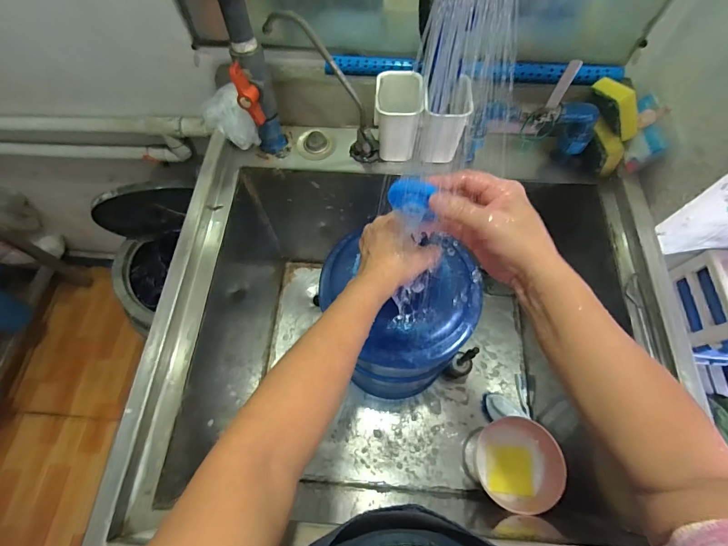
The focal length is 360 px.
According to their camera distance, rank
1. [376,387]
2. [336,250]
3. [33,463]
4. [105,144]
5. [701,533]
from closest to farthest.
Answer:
1. [701,533]
2. [336,250]
3. [376,387]
4. [105,144]
5. [33,463]

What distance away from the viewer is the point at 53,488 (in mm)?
1171

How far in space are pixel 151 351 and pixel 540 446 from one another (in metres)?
0.659

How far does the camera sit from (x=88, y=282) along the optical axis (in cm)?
142.9

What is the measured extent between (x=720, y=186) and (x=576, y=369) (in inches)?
15.04

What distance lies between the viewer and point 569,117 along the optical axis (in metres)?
0.541

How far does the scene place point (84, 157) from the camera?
106.5cm

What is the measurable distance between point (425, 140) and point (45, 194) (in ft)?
3.899

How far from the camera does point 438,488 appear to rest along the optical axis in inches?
29.85

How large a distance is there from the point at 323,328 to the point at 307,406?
0.072 metres

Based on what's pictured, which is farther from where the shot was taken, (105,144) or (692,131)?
(105,144)

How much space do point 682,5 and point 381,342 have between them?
2.154 ft

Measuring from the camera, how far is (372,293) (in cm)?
38.3

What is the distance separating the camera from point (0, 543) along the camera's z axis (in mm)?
1091

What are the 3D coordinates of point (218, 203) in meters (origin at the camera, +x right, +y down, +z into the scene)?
(-0.242, -0.116, 0.607)

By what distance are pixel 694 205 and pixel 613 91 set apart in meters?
0.199

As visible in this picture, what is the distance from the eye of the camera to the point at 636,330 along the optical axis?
20.01 inches

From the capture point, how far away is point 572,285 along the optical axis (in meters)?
0.306

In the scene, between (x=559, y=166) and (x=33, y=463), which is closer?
(x=559, y=166)

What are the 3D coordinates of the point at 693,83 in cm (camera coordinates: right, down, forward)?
(46.3, -26.6, 51.2)

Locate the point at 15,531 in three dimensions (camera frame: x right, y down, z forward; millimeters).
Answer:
(-1062, 788, 1110)

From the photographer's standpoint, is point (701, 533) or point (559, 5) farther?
point (559, 5)

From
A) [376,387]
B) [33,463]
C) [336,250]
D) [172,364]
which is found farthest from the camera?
[33,463]
